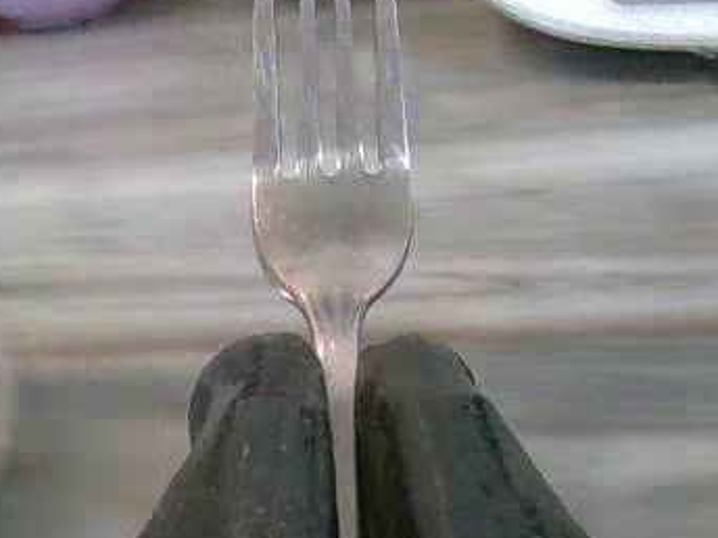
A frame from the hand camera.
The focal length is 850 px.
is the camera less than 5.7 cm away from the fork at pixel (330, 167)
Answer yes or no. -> No
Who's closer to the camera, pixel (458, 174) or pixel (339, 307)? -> Pixel (339, 307)
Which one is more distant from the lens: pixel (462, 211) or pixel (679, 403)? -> Pixel (462, 211)
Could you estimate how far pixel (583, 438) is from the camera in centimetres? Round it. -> Approx. 16 cm
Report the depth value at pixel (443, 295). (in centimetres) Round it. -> Approx. 22 cm
